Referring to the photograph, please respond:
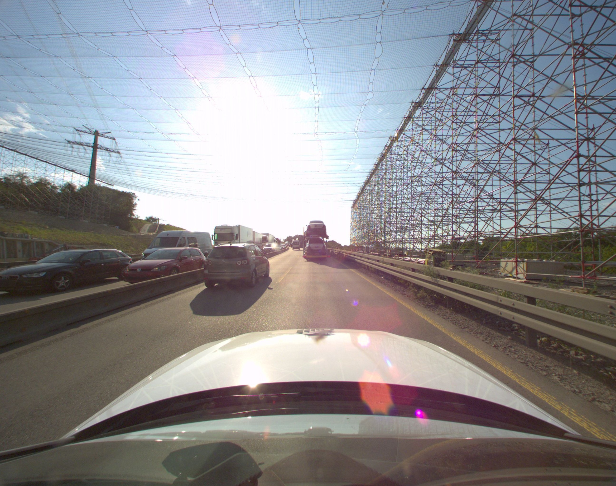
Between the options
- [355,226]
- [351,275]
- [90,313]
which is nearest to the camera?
[90,313]

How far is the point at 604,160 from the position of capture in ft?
22.8

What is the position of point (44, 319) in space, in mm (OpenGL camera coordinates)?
(-4747, -1357, -4077)

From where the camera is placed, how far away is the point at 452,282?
537cm

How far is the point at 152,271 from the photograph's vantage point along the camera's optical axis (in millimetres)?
8907

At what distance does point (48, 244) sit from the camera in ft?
167

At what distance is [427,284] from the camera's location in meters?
5.84

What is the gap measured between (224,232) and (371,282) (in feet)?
68.9

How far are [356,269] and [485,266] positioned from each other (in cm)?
1222

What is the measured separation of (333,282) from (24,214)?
105 meters

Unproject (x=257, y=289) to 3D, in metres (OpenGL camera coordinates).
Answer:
(-1.84, -1.60, -7.76)

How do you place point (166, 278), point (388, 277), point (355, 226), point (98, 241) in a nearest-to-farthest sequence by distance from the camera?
1. point (166, 278)
2. point (388, 277)
3. point (355, 226)
4. point (98, 241)

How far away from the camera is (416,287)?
6802 millimetres

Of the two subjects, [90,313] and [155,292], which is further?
[155,292]

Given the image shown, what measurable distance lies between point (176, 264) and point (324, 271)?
708 cm

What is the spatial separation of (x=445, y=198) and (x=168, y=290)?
24.3 meters

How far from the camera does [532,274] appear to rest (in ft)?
34.7

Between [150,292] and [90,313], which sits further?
[150,292]

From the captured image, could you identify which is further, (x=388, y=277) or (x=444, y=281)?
(x=388, y=277)

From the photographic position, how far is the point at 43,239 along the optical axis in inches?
2201

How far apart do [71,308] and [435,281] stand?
7.75m

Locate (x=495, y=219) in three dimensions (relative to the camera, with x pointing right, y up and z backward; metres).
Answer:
(14.74, 1.75, -18.56)

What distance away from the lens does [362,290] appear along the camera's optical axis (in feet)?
24.9
